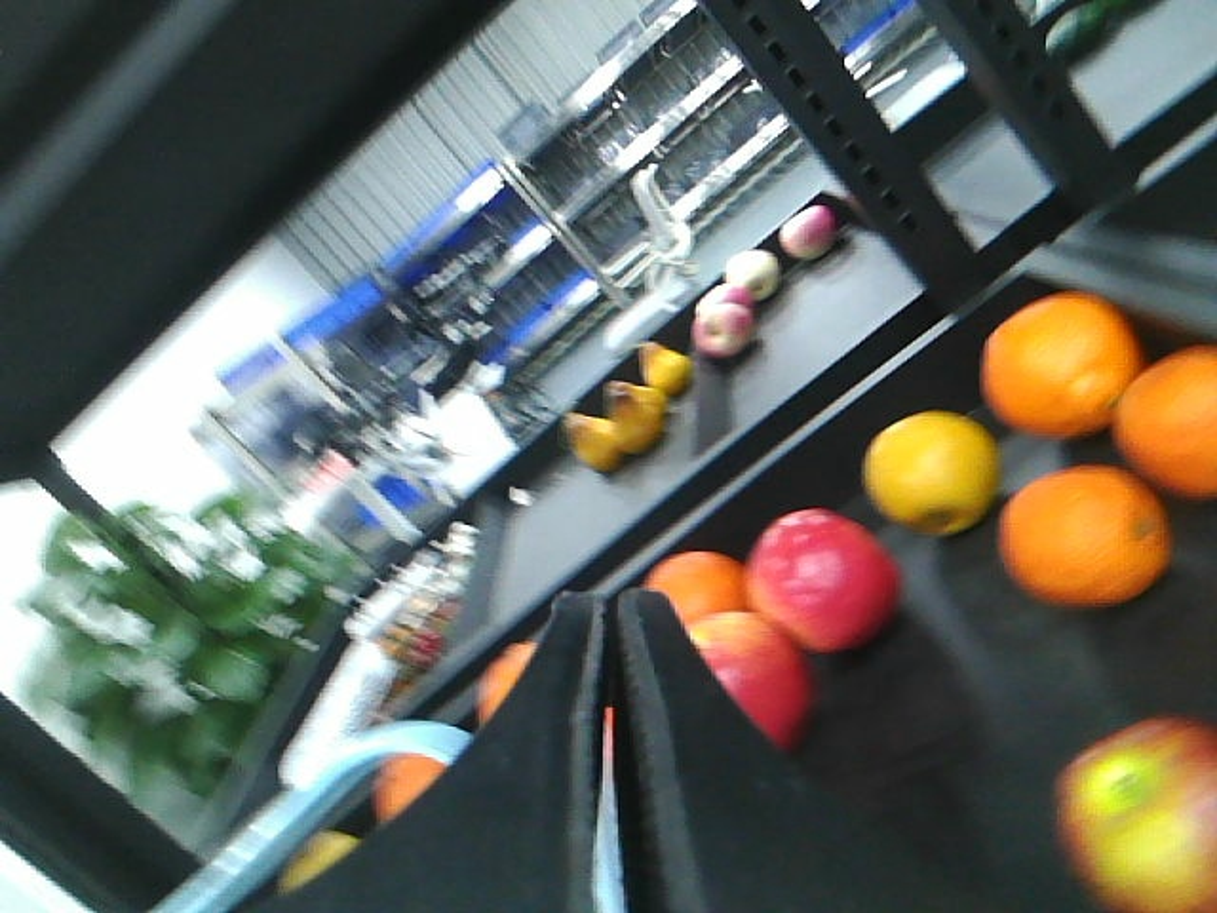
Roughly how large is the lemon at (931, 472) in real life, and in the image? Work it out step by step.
Physical size ≈ 8.4 cm
Edge pixels: (931, 411), (931, 533)
Apparent size = 533 - 411 = 122 px
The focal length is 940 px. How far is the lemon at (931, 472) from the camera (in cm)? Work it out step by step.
Depth = focal length × physical size / apparent size = 940 × 8.4 / 122 = 64.7 cm
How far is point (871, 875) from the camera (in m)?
0.062
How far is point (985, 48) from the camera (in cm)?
72.7
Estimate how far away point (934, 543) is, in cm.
67.4
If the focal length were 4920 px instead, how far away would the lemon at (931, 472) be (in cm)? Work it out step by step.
Depth = focal length × physical size / apparent size = 4920 × 8.4 / 122 = 338.8 cm
